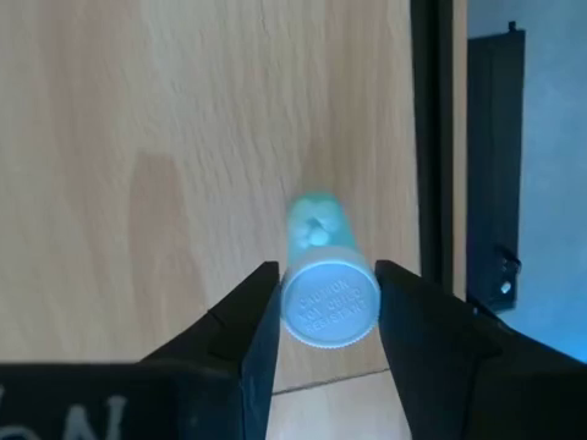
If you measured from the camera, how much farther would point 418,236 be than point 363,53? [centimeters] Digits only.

2.7

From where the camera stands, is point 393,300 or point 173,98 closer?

point 393,300

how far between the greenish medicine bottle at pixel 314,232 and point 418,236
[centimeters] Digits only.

5.2

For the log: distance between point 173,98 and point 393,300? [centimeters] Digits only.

9.7

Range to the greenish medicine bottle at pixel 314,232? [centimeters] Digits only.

13.5

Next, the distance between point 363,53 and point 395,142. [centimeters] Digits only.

3.4

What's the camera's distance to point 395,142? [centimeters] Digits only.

14.7

